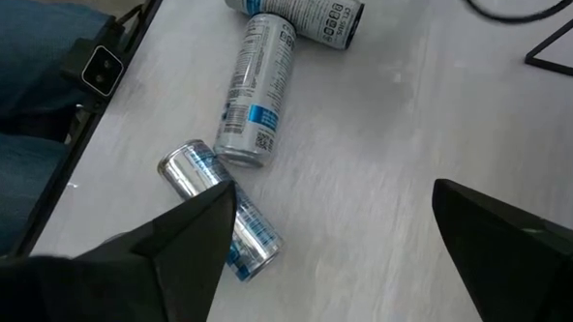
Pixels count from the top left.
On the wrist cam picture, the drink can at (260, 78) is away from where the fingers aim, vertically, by 1.0cm up.
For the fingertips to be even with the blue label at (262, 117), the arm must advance 19.8cm.
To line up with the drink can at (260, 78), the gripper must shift left.
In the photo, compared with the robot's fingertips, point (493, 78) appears higher.
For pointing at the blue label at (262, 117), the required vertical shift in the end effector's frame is down.
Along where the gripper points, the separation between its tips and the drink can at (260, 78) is 22.3cm.
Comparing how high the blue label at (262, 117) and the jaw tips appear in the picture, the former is higher.
